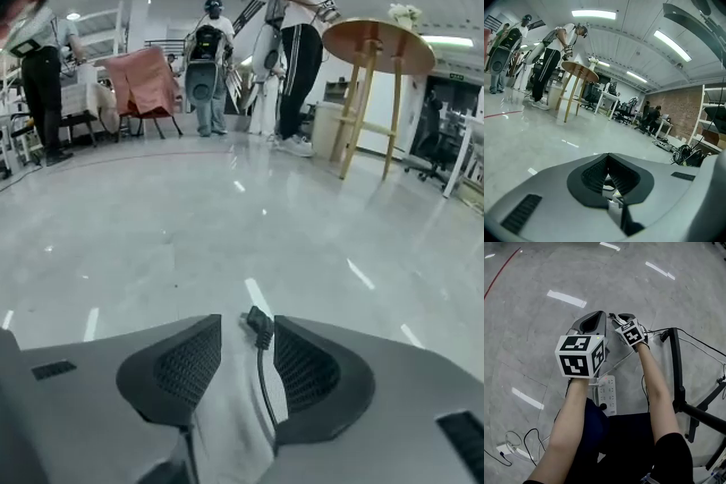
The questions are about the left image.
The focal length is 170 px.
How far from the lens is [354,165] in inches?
43.05

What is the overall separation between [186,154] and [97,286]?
0.826 metres

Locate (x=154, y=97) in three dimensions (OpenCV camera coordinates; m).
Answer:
(-0.816, -1.309, 1.162)

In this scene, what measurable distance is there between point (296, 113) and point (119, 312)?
1.381m

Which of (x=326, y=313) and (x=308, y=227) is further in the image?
(x=308, y=227)

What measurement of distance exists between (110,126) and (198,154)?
1763mm

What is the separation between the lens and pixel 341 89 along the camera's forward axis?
2241 millimetres

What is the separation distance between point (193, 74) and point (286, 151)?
4.033ft

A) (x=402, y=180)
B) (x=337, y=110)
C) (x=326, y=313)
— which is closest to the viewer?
(x=326, y=313)

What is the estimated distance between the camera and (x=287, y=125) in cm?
103.7

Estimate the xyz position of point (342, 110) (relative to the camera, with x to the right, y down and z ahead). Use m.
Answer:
(0.642, -0.834, 0.811)

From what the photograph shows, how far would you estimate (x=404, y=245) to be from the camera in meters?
0.319

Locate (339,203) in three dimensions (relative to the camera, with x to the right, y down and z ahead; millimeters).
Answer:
(295, -114, 464)

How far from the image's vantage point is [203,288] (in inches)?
8.59

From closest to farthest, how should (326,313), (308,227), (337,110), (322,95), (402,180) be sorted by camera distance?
1. (326,313)
2. (308,227)
3. (337,110)
4. (402,180)
5. (322,95)

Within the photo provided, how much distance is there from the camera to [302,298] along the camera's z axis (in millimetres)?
214

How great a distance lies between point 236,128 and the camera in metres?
2.717

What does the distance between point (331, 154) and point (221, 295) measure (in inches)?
49.12

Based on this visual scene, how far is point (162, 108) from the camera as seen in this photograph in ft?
4.256

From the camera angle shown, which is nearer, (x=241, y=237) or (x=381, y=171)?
(x=241, y=237)

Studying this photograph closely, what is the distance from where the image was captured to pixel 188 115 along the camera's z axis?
2.128 m

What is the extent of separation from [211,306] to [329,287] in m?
0.166

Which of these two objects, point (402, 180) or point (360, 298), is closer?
point (360, 298)
